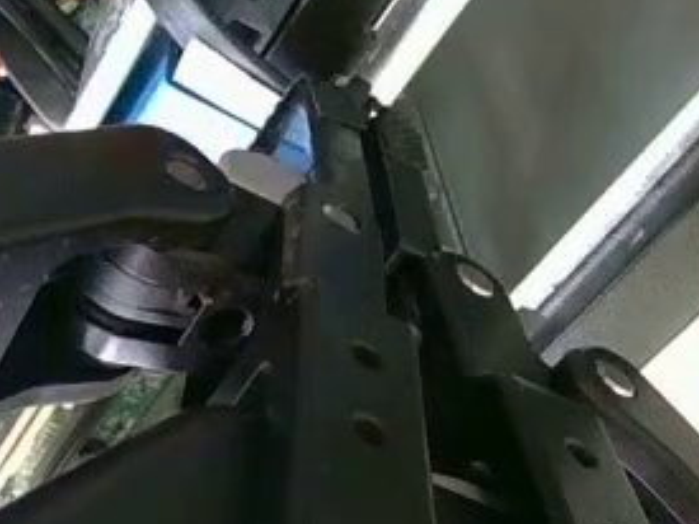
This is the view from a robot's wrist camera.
Query: Depth of the spot at pixel (596, 497) from the viewer? Roughly is fine. Tell me briefly.
Result: Estimated at 9 centimeters.
Query: What's the range from the camera to the spot at pixel (377, 418)? Roughly is fine. Tell me briefly.
Result: Roughly 8 centimeters.
Query: Assess if the spot at pixel (606, 100) is at a larger distance from the camera than the spot at pixel (616, 466).
Result: Yes.
Query: Could you tell me how far apart the spot at pixel (677, 517) and the spot at pixel (606, 100) really are? Roughly is fine. Tell me briefly.
Result: ~13 centimeters
Query: What's the spatial distance between the spot at pixel (616, 466) and the spot at pixel (385, 52)? Roughly is fine. Tell me briefly.
Result: 9 centimeters or so.
Query: Find the distance between the spot at pixel (395, 62) and the camera. Roughly is fine. Tell me briefly.
Result: Roughly 16 centimeters.
